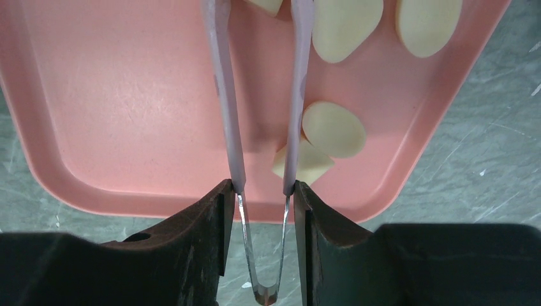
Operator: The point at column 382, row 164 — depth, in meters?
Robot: 0.187
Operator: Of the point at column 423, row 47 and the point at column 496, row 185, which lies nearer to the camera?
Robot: point at column 423, row 47
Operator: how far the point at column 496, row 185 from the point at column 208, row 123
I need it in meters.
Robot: 0.231
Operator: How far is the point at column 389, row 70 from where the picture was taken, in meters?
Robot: 0.150
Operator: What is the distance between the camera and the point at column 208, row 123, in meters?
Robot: 0.156
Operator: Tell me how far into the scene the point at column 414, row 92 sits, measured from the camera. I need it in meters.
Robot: 0.159
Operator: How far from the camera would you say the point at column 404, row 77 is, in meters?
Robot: 0.153
